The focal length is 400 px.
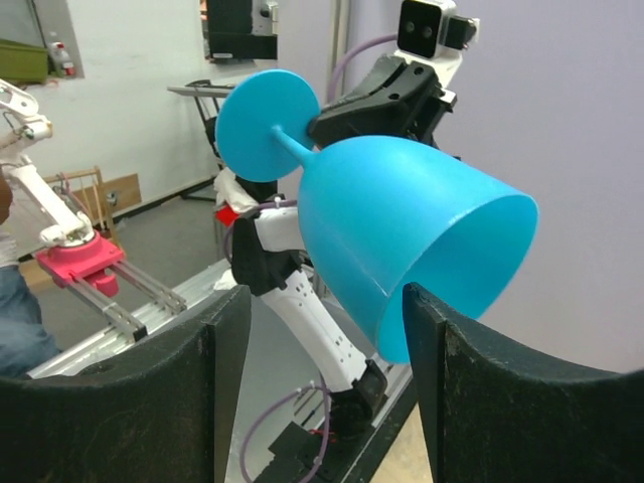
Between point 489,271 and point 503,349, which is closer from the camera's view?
point 503,349

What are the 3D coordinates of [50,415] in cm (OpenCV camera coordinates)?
(-3.2, 1.9, 4.5)

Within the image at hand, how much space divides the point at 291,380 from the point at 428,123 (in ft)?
1.988

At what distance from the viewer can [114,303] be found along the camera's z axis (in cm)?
89.9

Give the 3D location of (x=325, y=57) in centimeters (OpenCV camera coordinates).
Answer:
(-0.7, -38.7, 80.5)

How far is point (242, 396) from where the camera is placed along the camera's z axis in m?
0.744

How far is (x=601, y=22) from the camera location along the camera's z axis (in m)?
0.496

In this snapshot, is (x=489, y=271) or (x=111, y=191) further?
(x=111, y=191)

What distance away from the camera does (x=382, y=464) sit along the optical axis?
0.657 metres

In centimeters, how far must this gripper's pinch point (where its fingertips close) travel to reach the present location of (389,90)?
21.3

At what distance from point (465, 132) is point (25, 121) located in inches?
38.60

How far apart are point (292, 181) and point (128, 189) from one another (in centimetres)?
224.6

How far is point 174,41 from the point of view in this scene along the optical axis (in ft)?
8.682

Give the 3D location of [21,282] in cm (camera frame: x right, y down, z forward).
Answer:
(-80.9, 9.3, 102.7)

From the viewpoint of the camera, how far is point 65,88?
221.7 cm

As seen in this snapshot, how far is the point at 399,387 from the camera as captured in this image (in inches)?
31.03

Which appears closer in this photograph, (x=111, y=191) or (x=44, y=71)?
(x=44, y=71)

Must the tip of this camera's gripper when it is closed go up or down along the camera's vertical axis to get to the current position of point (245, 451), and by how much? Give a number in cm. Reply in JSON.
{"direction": "down", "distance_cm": 32.4}

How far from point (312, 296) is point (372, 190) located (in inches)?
18.22

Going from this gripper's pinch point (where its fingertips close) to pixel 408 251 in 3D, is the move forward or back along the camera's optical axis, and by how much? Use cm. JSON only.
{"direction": "back", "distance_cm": 2.7}

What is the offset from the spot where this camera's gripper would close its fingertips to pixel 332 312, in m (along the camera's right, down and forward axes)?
(0.010, 0.142, 0.803)

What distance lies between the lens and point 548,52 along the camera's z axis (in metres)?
0.539

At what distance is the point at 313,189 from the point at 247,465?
2.009 feet

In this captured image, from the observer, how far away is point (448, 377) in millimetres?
87

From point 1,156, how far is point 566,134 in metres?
1.214

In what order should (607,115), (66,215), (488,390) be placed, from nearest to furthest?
1. (488,390)
2. (607,115)
3. (66,215)

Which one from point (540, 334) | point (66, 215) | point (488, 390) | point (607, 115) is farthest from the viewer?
point (66, 215)
